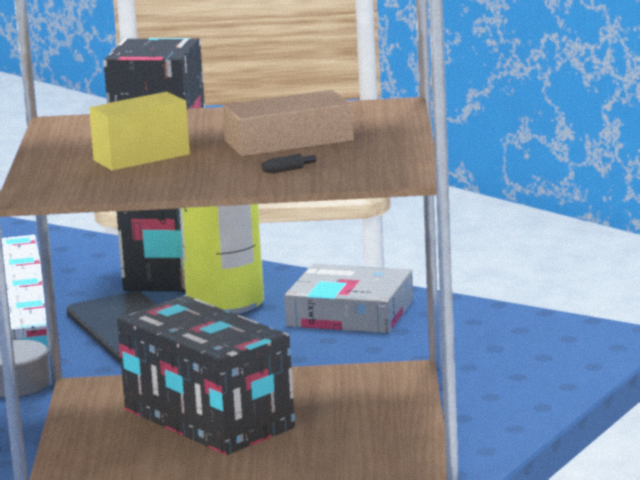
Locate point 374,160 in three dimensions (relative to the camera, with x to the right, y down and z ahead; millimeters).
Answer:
(38, -55, 1529)

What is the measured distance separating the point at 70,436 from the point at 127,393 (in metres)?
0.059

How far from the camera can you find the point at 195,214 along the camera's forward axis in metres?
1.842

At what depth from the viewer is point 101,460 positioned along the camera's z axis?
159.8cm

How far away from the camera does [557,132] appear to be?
4.494 meters

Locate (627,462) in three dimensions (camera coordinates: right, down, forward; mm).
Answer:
(474, 343, 3419)

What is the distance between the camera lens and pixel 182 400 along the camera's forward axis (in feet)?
5.312

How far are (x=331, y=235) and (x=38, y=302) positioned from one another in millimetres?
2655

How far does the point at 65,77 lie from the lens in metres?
5.683

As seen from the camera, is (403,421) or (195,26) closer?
(403,421)

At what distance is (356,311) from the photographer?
1819mm

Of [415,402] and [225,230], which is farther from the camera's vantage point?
[225,230]

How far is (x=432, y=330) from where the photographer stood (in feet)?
5.686

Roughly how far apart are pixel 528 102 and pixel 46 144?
2997 mm

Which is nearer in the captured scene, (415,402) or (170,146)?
(170,146)

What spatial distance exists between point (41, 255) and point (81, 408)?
4.84 inches

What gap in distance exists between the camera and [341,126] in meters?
1.568
